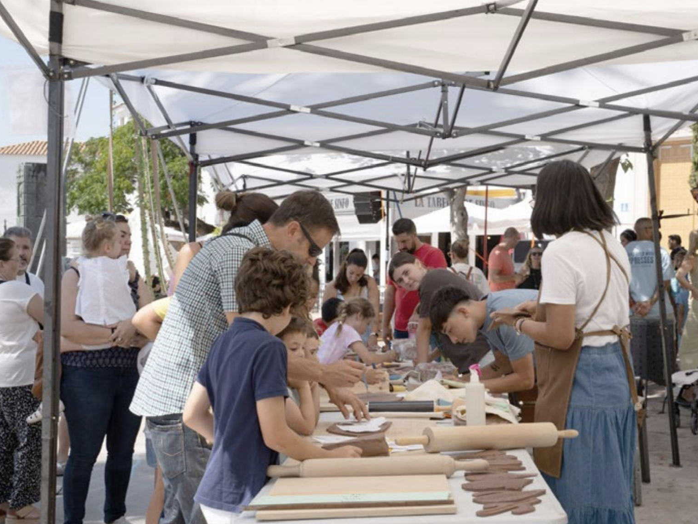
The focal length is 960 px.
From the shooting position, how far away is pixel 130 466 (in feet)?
17.5

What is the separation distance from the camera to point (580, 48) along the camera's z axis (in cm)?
420

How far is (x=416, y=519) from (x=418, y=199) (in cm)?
1412

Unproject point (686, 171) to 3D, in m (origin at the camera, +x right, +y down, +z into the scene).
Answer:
(11.82, -3.15, 33.51)

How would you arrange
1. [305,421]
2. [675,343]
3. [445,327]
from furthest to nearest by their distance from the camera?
1. [675,343]
2. [445,327]
3. [305,421]

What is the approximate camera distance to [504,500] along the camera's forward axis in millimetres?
2390

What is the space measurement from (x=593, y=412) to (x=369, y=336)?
4043 mm

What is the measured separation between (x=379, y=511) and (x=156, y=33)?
7.45ft

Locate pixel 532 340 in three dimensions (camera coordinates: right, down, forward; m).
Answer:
(0.78, 0.34, 4.09)

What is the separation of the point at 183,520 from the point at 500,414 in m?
1.20

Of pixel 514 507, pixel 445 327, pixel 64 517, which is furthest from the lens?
pixel 64 517

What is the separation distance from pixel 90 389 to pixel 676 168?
3180 centimetres

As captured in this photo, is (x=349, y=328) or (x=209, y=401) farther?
(x=349, y=328)

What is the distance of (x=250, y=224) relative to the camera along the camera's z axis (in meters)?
3.41

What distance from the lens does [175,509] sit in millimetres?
3436

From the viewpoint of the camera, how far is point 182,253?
187 inches

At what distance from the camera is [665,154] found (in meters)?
34.1

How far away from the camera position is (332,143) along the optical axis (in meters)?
8.10

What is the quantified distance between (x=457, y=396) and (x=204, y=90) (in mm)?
2913

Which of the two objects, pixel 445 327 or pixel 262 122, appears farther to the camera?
pixel 262 122

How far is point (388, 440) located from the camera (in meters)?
3.23

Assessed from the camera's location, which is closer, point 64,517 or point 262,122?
point 64,517

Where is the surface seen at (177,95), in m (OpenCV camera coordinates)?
(-1.17, -1.13, 6.54)
